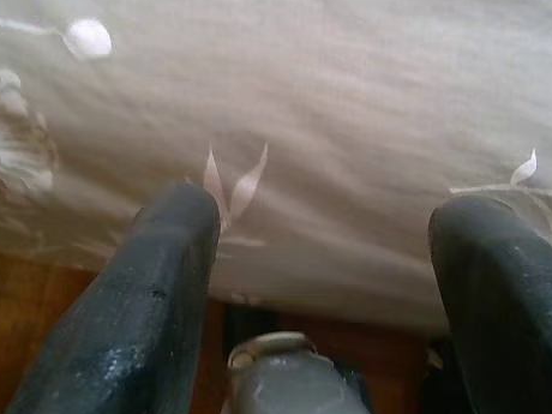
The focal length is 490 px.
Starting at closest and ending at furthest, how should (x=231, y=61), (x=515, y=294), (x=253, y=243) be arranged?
(x=515, y=294) < (x=231, y=61) < (x=253, y=243)

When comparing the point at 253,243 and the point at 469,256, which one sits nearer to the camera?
the point at 469,256

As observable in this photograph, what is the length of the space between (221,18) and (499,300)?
0.20 metres

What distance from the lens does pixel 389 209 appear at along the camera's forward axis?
0.24m

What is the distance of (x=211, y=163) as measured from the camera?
237mm

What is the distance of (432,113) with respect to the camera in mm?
233

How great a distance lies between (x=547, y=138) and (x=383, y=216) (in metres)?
0.09

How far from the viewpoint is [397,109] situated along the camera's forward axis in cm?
23.2

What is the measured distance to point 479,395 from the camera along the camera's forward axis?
81mm

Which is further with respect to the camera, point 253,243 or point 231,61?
point 253,243

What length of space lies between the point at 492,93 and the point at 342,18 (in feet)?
0.27

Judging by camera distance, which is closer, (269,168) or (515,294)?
(515,294)

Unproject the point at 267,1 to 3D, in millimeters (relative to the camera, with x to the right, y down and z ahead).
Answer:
(-5, -99, 229)

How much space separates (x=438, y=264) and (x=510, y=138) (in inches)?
6.48

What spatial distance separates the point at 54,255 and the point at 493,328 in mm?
293

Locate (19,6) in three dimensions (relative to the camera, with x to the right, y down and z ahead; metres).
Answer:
(-0.121, -0.095, 0.225)

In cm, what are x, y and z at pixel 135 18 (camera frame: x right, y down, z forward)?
(-6.7, -9.0, 22.7)

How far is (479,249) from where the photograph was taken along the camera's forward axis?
0.08 m

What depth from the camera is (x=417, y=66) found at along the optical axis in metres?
0.23

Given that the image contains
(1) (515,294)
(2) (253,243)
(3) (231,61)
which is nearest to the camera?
(1) (515,294)

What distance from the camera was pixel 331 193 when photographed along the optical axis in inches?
9.50

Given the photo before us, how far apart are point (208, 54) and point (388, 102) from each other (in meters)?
0.09

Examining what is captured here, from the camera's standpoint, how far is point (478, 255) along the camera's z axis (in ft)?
0.26
